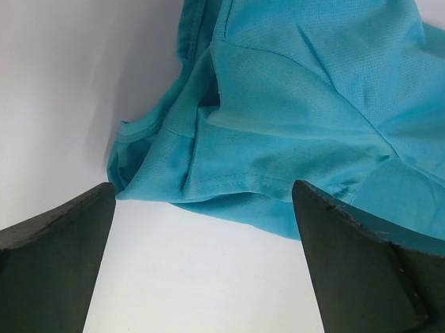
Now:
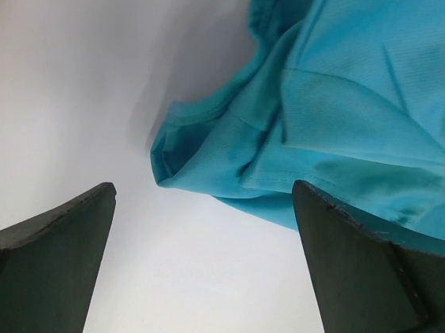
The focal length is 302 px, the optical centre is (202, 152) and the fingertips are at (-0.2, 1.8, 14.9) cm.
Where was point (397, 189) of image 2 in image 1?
[331, 170]
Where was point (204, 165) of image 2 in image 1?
[150, 176]
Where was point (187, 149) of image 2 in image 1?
[136, 163]
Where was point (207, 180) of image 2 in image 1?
[155, 189]
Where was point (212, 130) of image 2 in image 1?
[152, 144]
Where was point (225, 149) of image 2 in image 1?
[165, 160]
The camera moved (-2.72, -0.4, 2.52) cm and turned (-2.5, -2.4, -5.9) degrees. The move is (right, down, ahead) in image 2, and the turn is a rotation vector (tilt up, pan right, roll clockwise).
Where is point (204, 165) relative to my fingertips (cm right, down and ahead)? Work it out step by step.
Match in image 1: (150, 176)
Lens distortion: small
Without the rotation = (150, 176) rotated by (2.5, 2.4, 5.9) degrees = (162, 158)
Parallax in x = 162 − 204 = -42 px
Pixels from centre = 162 − 202 = -40 px
Depth = (focal length × move right − pixels from centre × move ahead) / parallax = (302 × (-2.72) − (-40) × 2.52) / (-42) = (-821.44 − (-100.8)) / (-42) = -720.64 / (-42) = 17.2 cm
Right of the camera = (x − centre x) × depth / focal length = (204 − 202) × 17.2 / 302 = 0.1 cm
Down from the camera = (y − centre y) × depth / focal length = (165 − 152) × 17.2 / 302 = 0.7 cm
Offset = (right, down, depth) − fingertips = (0.1, 0.7, 17.2) − (-0.2, 1.8, 14.9) = (0.3, -1.1, 2.3) cm
If I closed now, would that point be between the fingertips? no
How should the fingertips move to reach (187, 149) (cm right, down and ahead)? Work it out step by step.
Match in image 1: (136, 163)
Lens distortion: small
Without the rotation = (136, 163) rotated by (2.5, 2.4, 5.9) degrees = (149, 144)
Parallax in x = 149 − 187 = -38 px
Pixels from centre = 149 − 202 = -53 px
Depth = (focal length × move right − pixels from centre × move ahead) / parallax = (302 × (-2.72) − (-53) × 2.52) / (-38) = (-821.44 − (-133.56)) / (-38) = -687.88 / (-38) = 18.1 cm
Right of the camera = (x − centre x) × depth / focal length = (187 − 202) × 18.1 / 302 = -0.9 cm
Down from the camera = (y − centre y) × depth / focal length = (149 − 152) × 18.1 / 302 = -0.2 cm
Offset = (right, down, depth) − fingertips = (-0.9, -0.2, 18.1) − (-0.2, 1.8, 14.9) = (-0.7, -2.0, 3.2) cm
If I closed now, would that point be between the fingertips? no
